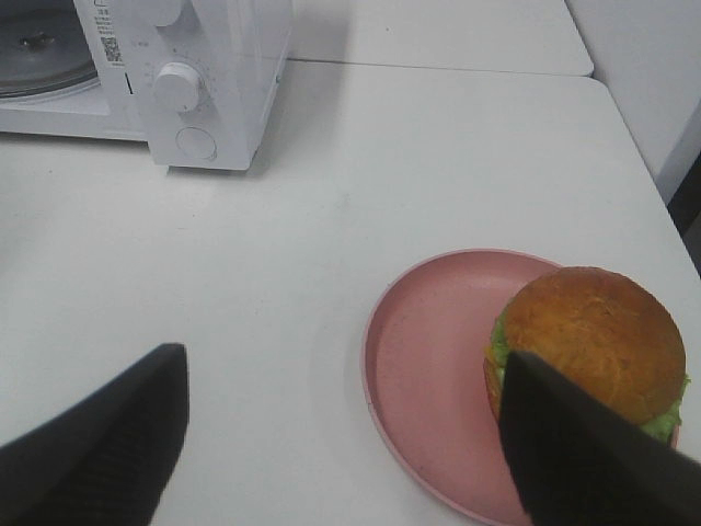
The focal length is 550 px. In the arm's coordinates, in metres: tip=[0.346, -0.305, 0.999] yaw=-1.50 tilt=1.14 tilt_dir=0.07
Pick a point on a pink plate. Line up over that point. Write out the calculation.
Pink plate: at (422, 374)
Spot straight below the gripper: below the picture
Error right in the picture ≈ 0.061 m
Error up in the picture ≈ 0.148 m
Picture right, in the arm's axes = (cos(yaw), sin(yaw)) = (cos(-1.50), sin(-1.50)) = (0.071, -0.997)
Picture up, in the arm's axes = (-sin(yaw), cos(yaw)) = (0.997, 0.071)
Move = error right × picture right + error up × picture up = 0.061 × (0.071, -0.997) + 0.148 × (0.997, 0.071) = (0.152, -0.050) m
New position = tip + move = (0.346, -0.305) + (0.152, -0.050) = (0.498, -0.355) m
Distance to move = √(0.152² + (-0.050)²) = 0.160 m
Lined up before moving (within 0.02 m)? 0.160 ≥ 0.02, so no
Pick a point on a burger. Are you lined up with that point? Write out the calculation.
Burger: at (592, 341)
Spot straight below the gripper: below the picture
Error right in the picture ≈ 0.140 m
Error up in the picture ≈ 0.114 m
Picture right, in the arm's axes = (cos(yaw), sin(yaw)) = (cos(-1.50), sin(-1.50)) = (0.071, -0.997)
Picture up, in the arm's axes = (-sin(yaw), cos(yaw)) = (0.997, 0.071)
Move = error right × picture right + error up × picture up = 0.140 × (0.071, -0.997) + 0.114 × (0.997, 0.071) = (0.124, -0.131) m
New position = tip + move = (0.346, -0.305) + (0.124, -0.131) = (0.470, -0.436) m
Distance to move = √(0.124² + (-0.131)²) = 0.180 m
Lined up (within 0.02 m)? 0.180 ≥ 0.02, so no
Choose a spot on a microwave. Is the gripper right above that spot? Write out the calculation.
Microwave: at (209, 77)
Spot straight below the gripper: below the picture
Error right in the picture ≈ -0.109 m
Error up in the picture ≈ 0.350 m
Picture right, in the arm's axes = (cos(yaw), sin(yaw)) = (cos(-1.50), sin(-1.50)) = (0.071, -0.997)
Picture up, in the arm's axes = (-sin(yaw), cos(yaw)) = (0.997, 0.071)
Move = error right × picture right + error up × picture up = -0.109 × (0.071, -0.997) + 0.350 × (0.997, 0.071) = (0.341, 0.134) m
New position = tip + move = (0.346, -0.305) + (0.341, 0.134) = (0.687, -0.171) m
Distance to move = √(0.341² + 0.134²) = 0.366 m
Lined up (within 0.02 m)? 0.366 ≥ 0.02, so no
